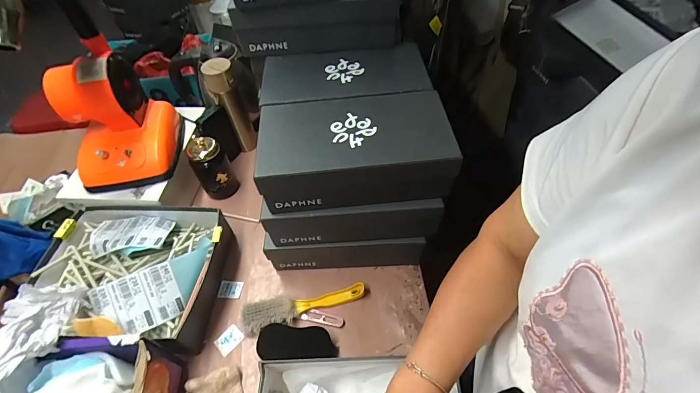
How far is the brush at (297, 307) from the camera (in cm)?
64.5
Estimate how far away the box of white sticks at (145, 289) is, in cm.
66.8
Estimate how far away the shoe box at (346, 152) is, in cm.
56.9
